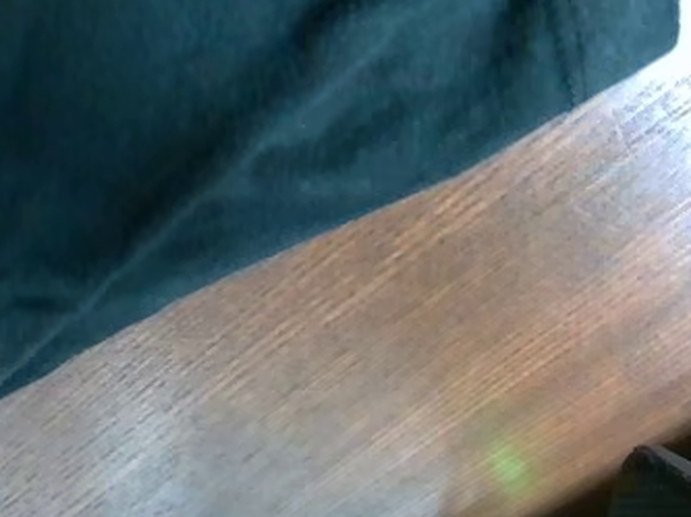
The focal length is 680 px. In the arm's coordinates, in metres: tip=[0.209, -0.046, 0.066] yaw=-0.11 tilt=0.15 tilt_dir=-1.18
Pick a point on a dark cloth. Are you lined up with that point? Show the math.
Dark cloth: pixel (36, 84)
Going straight down, the gripper lands at: (277, 204)
Error right in the picture ≈ -0.051 m
Error up in the picture ≈ 0.031 m
Picture right, in the arm's axes = (cos(yaw), sin(yaw)) = (cos(-0.11), sin(-0.11)) = (0.994, -0.110)
Picture up, in the arm's axes = (-sin(yaw), cos(yaw)) = (0.110, 0.994)
Move = error right * picture right + error up * picture up = -0.051 * (0.994, -0.110) + 0.031 * (0.110, 0.994) = (-0.047, 0.036) m
Target = tip + move = (0.209, -0.046) + (-0.047, 0.036) = (0.162, -0.010) m
Length of the move = sqrt((-0.047)^2 + 0.036^2) = 0.059 m
Lined up (within 0.02 m)? 0.059 >= 0.02, so no
